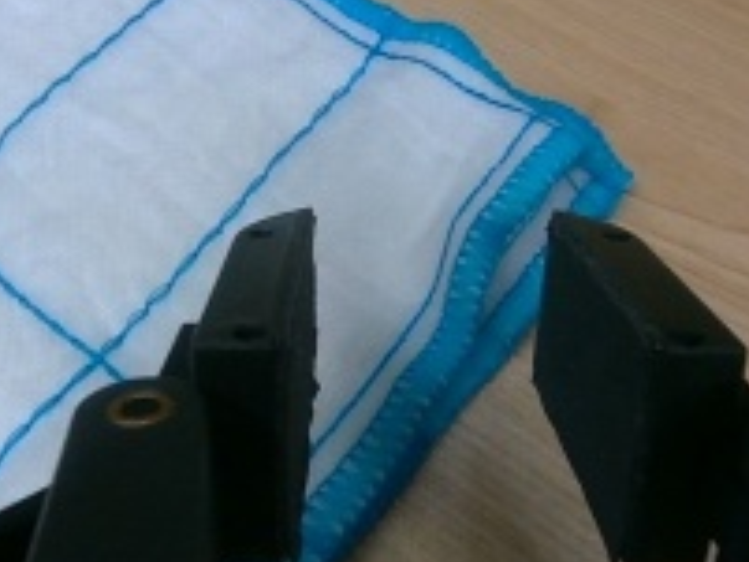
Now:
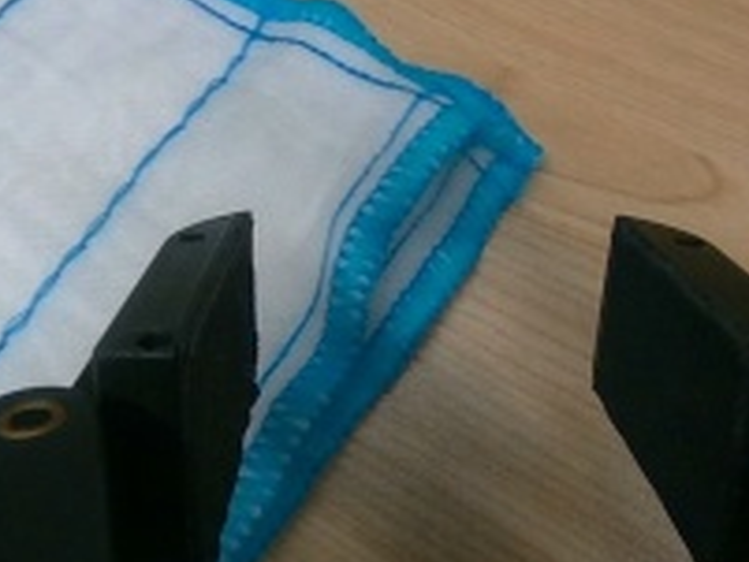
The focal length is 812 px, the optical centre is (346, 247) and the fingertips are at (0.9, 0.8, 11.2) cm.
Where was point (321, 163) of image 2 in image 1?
[439, 171]
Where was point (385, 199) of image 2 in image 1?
[502, 206]
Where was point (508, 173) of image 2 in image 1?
[602, 193]
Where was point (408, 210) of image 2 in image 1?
[521, 218]
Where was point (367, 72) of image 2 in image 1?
[483, 92]
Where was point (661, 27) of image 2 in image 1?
[740, 73]
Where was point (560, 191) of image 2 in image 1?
[647, 214]
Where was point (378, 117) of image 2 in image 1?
[494, 133]
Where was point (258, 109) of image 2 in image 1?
[383, 119]
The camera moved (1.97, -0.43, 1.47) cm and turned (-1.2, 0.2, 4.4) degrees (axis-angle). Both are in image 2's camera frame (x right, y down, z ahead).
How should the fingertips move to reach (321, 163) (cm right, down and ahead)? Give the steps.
Same point in image 1: (439, 171)
Lens distortion: small
Without the rotation = (439, 171) rotated by (1.2, -0.2, -4.4) degrees = (430, 147)
Shift in x = 430 − 321 = 109 px
Pixels from centre = 430 − 346 = 84 px
Depth = (focal length × move right − pixels from centre × move ahead) / shift = (812 × 1.97 − 84 × 1.47) / 109 = (1599.64 − 123.48) / 109 = 1476.16 / 109 = 13.5 cm
Right of the camera = (x − centre x) × depth / focal length = (321 − 346) × 13.5 / 812 = -0.4 cm
Down from the camera = (y − centre y) × depth / focal length = (163 − 247) × 13.5 / 812 = -1.4 cm
From the fingertips = (right, down, depth) − fingertips = (-0.4, -1.4, 13.5) − (0.9, 0.8, 11.2) = (-1.3, -2.2, 2.3) cm
Between the fingers? no
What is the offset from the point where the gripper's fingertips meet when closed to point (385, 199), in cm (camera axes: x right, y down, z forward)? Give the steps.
Same point in image 1: (502, 206)
Lens distortion: small
Without the rotation = (502, 206) rotated by (1.2, -0.2, -4.4) degrees = (495, 177)
Shift in x = 495 − 385 = 110 px
Pixels from centre = 495 − 346 = 149 px
Depth = (focal length × move right − pixels from centre × move ahead) / shift = (812 × 1.97 − 149 × 1.47) / 110 = (1599.64 − 219.03) / 110 = 1380.61 / 110 = 12.6 cm
Right of the camera = (x − centre x) × depth / focal length = (385 − 346) × 12.6 / 812 = 0.6 cm
Down from the camera = (y − centre y) × depth / focal length = (199 − 247) × 12.6 / 812 = -0.7 cm
From the fingertips = (right, down, depth) − fingertips = (0.6, -0.7, 12.6) − (0.9, 0.8, 11.2) = (-0.3, -1.5, 1.4) cm
Between the fingers? no
